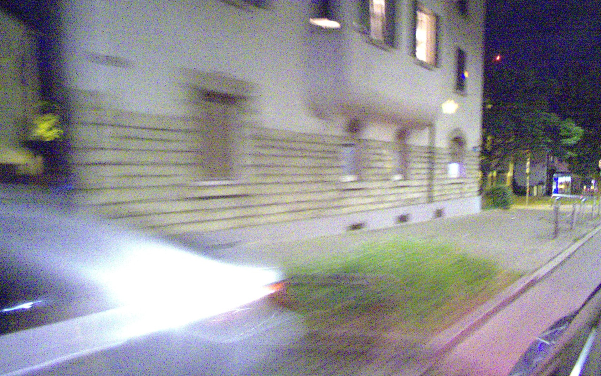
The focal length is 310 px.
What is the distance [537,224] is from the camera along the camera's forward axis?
10887 mm

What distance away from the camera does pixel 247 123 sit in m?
6.27

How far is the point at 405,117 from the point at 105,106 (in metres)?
7.75

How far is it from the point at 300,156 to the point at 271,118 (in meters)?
1.10

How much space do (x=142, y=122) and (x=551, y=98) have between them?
19875 mm

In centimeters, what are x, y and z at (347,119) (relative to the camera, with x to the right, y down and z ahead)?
(132, -162, 806)

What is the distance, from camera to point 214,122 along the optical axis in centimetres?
606

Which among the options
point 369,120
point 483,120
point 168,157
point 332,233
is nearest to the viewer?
point 168,157

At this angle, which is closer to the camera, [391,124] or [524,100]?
[391,124]

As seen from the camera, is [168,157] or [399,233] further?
[399,233]

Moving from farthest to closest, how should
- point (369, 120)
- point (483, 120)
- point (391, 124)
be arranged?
point (483, 120), point (391, 124), point (369, 120)

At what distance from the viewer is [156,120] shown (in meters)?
5.11

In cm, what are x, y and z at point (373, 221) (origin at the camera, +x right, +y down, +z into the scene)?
(222, 103, 897)

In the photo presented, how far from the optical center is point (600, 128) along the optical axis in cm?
2554

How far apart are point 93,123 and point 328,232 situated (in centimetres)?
535

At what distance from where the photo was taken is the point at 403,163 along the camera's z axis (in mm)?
10574

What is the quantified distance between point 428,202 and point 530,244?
3.88m

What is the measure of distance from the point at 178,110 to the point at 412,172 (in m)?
7.83

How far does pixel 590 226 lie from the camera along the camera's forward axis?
10.7 metres

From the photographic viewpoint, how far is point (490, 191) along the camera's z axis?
17562mm

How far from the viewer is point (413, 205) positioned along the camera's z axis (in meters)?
10.4

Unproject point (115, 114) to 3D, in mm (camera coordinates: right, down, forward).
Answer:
(-2756, -1027, 4717)

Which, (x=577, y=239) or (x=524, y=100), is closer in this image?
(x=577, y=239)
